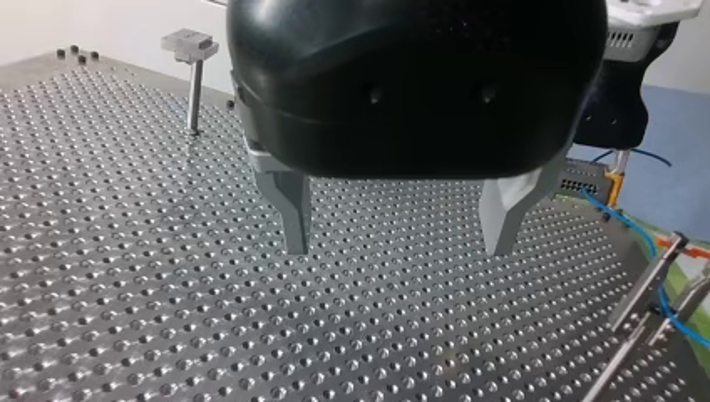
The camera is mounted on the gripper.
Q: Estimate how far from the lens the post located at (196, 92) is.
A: 56.3 centimetres
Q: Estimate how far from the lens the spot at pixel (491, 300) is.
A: 45.3 centimetres
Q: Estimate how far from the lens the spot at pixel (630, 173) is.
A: 82.8 centimetres
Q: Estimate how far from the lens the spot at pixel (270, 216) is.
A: 47.8 centimetres
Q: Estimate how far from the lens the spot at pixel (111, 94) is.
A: 61.9 centimetres
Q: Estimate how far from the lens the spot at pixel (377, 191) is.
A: 58.1 centimetres
